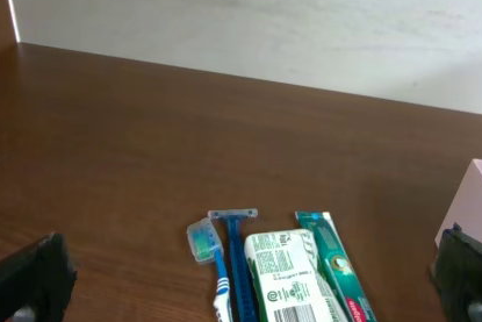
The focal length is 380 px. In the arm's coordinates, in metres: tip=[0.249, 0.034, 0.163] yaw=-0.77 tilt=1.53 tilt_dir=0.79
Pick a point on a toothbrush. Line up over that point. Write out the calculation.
Toothbrush: at (204, 243)
Going straight down, the gripper lands: below the picture
Offset right in the picture ≈ -0.024 m
Offset up in the picture ≈ 0.157 m
Picture right, in the arm's axes = (cos(yaw), sin(yaw)) = (cos(-0.77), sin(-0.77)) = (0.718, -0.696)
Picture up, in the arm's axes = (-sin(yaw), cos(yaw)) = (0.696, 0.718)
Move = offset right · picture right + offset up · picture up = -0.024 · (0.718, -0.696) + 0.157 · (0.696, 0.718) = (0.092, 0.129) m
Target = tip + move = (0.249, 0.034) + (0.092, 0.129) = (0.341, 0.163) m
Length of the move = √(0.092² + 0.129²) = 0.158 m
Lined up to begin with (within 0.02 m)? 0.158 ≥ 0.02, so no
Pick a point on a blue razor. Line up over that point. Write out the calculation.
Blue razor: at (230, 215)
Going straight down, the gripper lands: below the picture
Offset right in the picture ≈ -0.005 m
Offset up in the picture ≈ 0.193 m
Picture right, in the arm's axes = (cos(yaw), sin(yaw)) = (cos(-0.77), sin(-0.77)) = (0.718, -0.696)
Picture up, in the arm's axes = (-sin(yaw), cos(yaw)) = (0.696, 0.718)
Move = offset right · picture right + offset up · picture up = -0.005 · (0.718, -0.696) + 0.193 · (0.696, 0.718) = (0.131, 0.142) m
Target = tip + move = (0.249, 0.034) + (0.131, 0.142) = (0.380, 0.176) m
Length of the move = √(0.131² + 0.142²) = 0.193 m
Lined up to begin with (within 0.02 m)? 0.193 ≥ 0.02, so no
